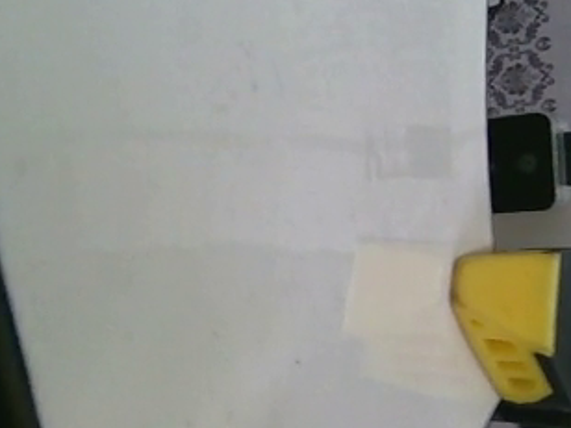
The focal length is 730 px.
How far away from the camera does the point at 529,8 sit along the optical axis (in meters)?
0.709

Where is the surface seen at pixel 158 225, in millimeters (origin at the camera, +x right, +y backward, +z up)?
(-15, -86, -1)

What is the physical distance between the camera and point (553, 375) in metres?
0.233

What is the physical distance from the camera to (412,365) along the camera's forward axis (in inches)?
7.15

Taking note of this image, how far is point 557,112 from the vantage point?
71.0 cm

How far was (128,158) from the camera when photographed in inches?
3.21

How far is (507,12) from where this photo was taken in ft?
2.352

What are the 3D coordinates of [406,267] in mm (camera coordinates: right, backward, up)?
(31, -184, -14)

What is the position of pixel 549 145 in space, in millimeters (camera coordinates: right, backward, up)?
(110, -301, 28)

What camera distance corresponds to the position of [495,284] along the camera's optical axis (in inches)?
8.99

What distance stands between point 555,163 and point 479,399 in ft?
0.372

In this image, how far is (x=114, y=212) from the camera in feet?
0.256

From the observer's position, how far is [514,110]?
2.382ft
